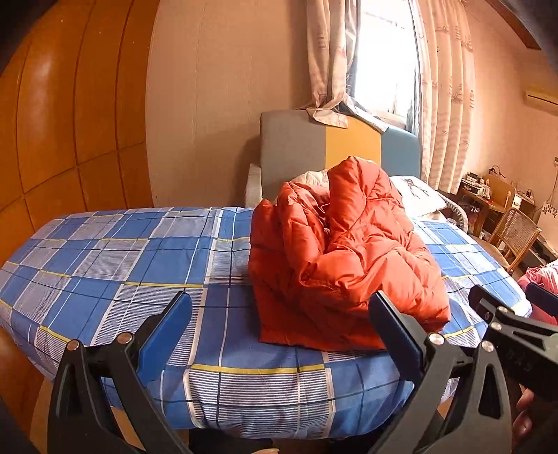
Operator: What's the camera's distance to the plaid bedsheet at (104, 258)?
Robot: 374 millimeters.
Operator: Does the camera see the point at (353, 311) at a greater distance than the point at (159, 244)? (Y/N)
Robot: N.
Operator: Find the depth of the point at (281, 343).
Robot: 253 millimeters.
